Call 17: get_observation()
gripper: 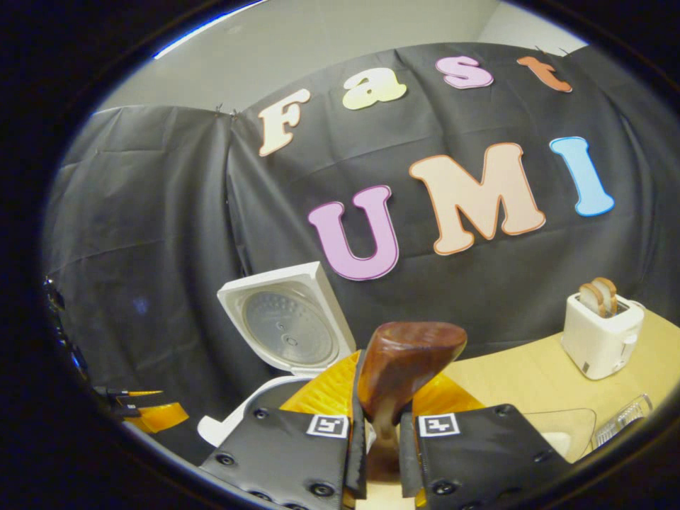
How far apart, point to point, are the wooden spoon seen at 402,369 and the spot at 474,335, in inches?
26.5 inches.
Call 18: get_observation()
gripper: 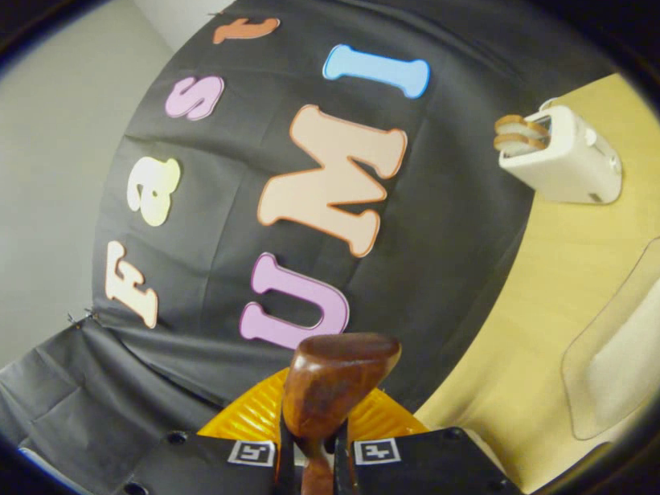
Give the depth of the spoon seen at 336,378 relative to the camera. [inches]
2.3 inches.
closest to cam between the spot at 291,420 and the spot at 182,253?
The spot at 291,420.
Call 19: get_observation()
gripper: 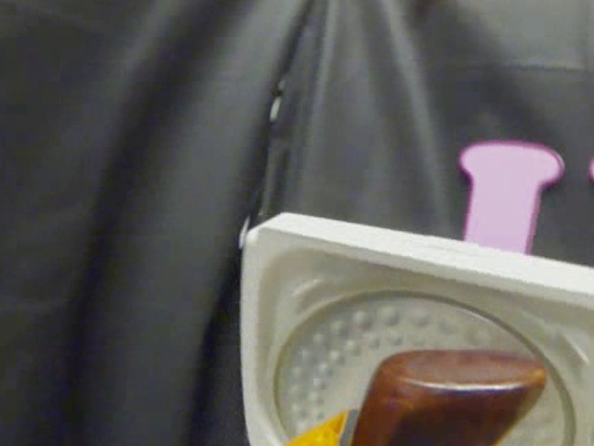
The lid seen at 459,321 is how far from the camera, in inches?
7.6 inches.
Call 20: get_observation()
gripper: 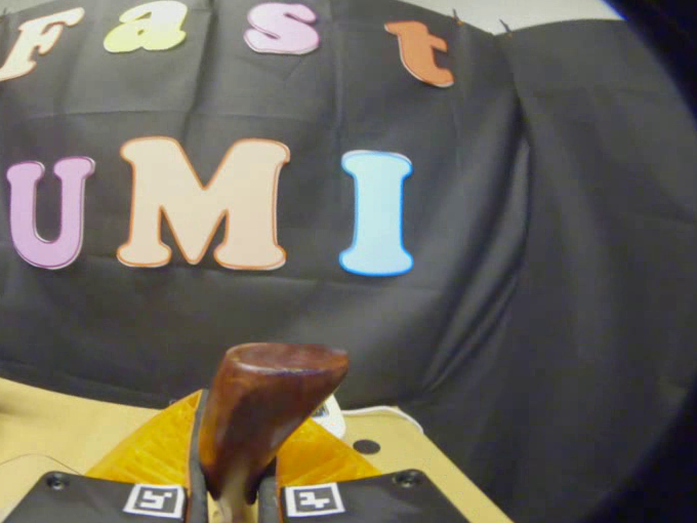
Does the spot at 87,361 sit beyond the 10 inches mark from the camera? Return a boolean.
True
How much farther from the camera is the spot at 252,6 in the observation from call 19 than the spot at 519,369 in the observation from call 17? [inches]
10.9 inches.
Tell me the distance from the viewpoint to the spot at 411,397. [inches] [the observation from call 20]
29.4 inches.
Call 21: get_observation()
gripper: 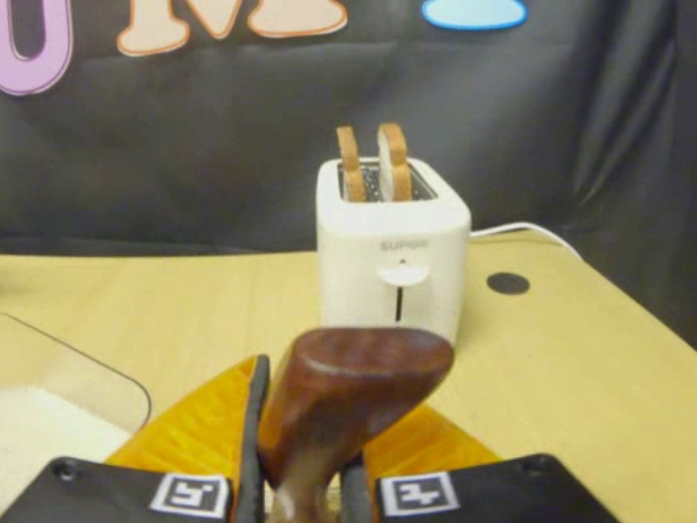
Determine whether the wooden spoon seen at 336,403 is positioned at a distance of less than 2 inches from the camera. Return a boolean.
False
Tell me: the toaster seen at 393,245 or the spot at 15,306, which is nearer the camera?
The toaster seen at 393,245.
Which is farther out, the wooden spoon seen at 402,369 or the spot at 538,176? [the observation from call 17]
The spot at 538,176.
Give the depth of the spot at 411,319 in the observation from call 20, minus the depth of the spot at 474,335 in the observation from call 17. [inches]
6.6 inches.
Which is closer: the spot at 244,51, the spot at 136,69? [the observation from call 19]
The spot at 136,69.
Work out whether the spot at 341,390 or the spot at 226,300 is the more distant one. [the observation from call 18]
The spot at 226,300.
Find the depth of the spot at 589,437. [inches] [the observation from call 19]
6.3 inches.
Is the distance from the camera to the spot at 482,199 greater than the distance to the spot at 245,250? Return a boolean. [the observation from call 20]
True
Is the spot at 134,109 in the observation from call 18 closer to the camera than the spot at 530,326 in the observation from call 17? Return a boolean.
False
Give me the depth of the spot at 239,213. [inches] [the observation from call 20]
25.2 inches.
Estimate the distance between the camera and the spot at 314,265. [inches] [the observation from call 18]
25.0 inches.
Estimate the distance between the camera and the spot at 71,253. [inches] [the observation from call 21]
26.1 inches.
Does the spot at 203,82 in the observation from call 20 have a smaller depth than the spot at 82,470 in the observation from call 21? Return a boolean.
False
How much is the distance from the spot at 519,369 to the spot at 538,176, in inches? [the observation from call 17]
24.2 inches.
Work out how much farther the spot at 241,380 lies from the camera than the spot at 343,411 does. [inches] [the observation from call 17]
23.7 inches.
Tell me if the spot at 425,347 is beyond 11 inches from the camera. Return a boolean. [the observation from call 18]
True
